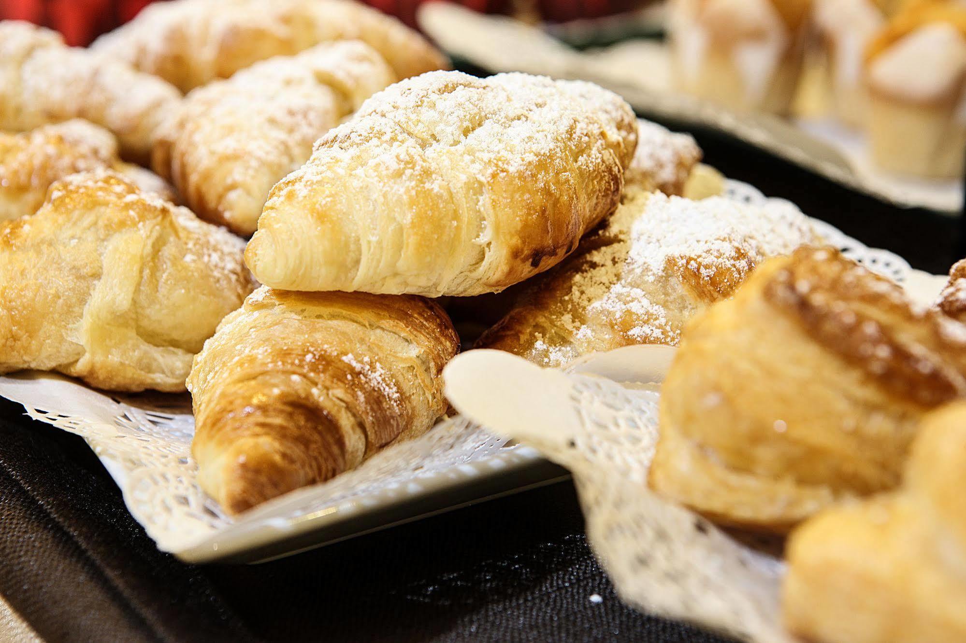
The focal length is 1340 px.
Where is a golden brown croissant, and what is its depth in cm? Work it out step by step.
Pixel: (448, 187)
Edges: (245, 251), (634, 129)
Size in pixels = sqrt((634 - 245)^2 + (251 - 129)^2) = 408 px
True size ≈ 11.0 cm
Depth = focal length * true size / size in pixels = 1340 * 11.0 / 408 = 36.1 cm
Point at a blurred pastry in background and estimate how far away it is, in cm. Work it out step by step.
Pixel: (645, 275)
Edges: (477, 344), (796, 208)
Size in pixels = sqrt((796 - 477)^2 + (344 - 208)^2) = 347 px
True size ≈ 10.0 cm
Depth = focal length * true size / size in pixels = 1340 * 10.0 / 347 = 38.6 cm
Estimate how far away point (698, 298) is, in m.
0.378
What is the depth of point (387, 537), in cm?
34.6
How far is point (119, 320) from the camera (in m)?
0.398
